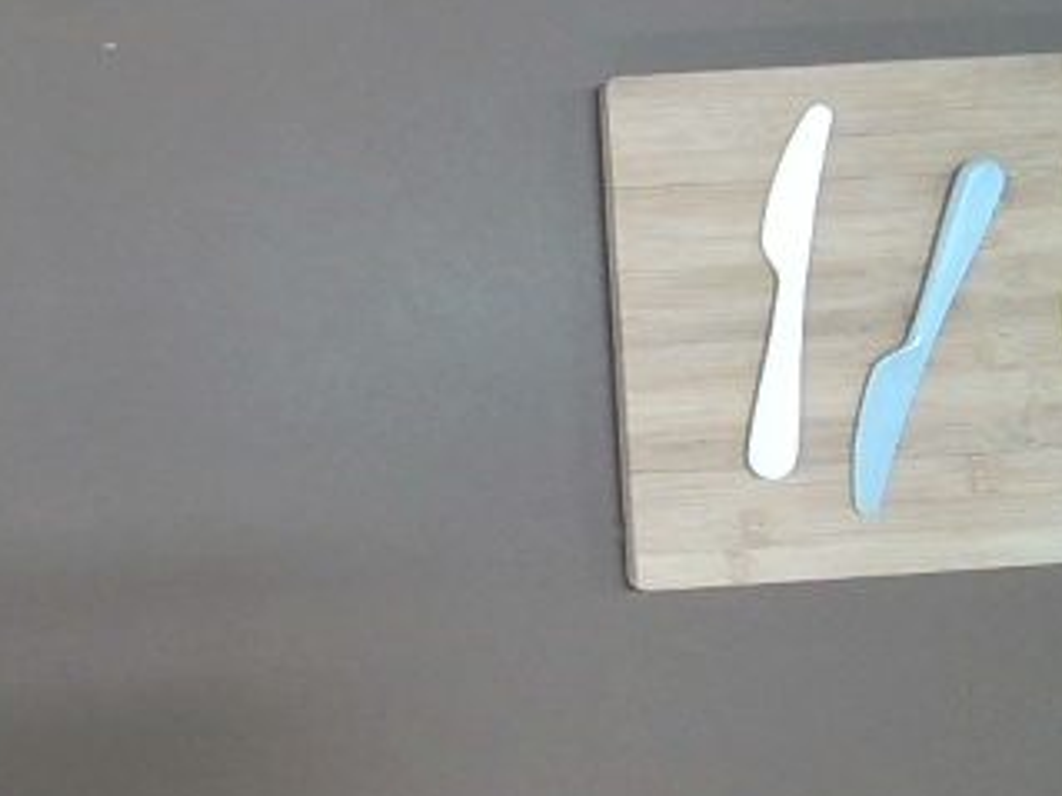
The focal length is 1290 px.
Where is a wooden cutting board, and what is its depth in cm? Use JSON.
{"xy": [1033, 464], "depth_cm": 59.8}
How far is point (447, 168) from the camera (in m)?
0.603
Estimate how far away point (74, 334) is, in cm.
60.1
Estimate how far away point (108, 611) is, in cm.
60.2
